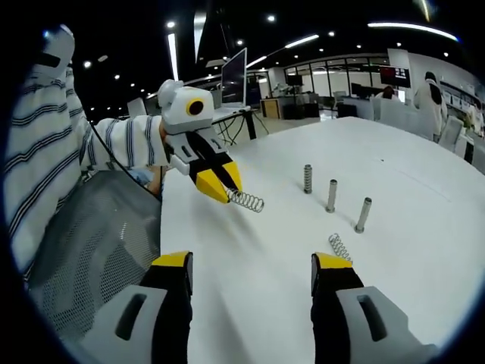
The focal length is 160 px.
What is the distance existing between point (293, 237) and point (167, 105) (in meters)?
0.265

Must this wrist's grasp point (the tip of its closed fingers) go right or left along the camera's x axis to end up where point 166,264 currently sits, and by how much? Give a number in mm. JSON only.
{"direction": "left", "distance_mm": 56}

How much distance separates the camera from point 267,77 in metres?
5.269

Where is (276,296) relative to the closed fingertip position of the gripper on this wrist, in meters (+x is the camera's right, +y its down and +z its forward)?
(0.027, 0.066, 0.025)

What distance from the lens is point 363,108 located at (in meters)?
3.101

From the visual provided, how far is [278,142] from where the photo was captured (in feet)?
1.930

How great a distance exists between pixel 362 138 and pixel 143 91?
6.833 m

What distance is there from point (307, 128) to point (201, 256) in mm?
743

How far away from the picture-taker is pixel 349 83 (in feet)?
12.653

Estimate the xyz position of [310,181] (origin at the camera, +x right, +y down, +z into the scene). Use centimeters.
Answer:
(11.5, -0.6, 28.6)

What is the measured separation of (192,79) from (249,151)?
636.7 cm

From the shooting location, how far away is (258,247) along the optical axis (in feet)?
0.716

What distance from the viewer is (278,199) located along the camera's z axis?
0.306m

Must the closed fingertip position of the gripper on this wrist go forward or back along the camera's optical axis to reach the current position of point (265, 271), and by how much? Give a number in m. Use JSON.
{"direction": "forward", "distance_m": 0.057}

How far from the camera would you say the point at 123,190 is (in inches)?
11.50

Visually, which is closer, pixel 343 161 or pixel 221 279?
pixel 221 279

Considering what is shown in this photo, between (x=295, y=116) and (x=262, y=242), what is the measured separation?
5.141m

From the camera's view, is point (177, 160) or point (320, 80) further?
point (320, 80)

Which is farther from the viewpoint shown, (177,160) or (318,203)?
(318,203)

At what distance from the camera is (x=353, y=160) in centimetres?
37.7

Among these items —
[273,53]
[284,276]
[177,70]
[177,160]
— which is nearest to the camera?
[284,276]

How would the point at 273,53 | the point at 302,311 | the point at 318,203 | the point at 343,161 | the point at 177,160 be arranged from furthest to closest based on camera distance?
the point at 273,53 → the point at 343,161 → the point at 318,203 → the point at 177,160 → the point at 302,311

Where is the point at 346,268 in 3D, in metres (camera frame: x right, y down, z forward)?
(0.059, 0.050, 0.075)

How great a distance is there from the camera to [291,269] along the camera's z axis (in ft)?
0.581

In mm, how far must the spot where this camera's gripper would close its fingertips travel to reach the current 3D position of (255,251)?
93

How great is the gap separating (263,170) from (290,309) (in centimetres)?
33.0

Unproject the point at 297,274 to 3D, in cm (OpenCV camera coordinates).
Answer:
(6.0, 11.0, 17.0)
